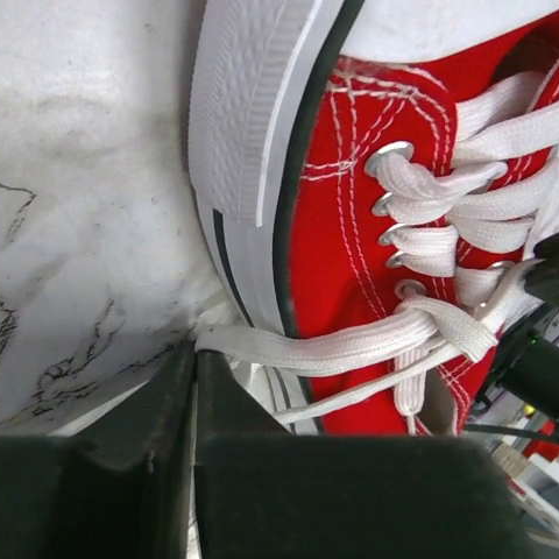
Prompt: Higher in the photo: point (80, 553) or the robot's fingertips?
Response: the robot's fingertips

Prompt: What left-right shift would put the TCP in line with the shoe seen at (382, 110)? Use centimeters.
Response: 3.5 cm right

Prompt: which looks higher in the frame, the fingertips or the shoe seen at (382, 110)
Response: the shoe seen at (382, 110)

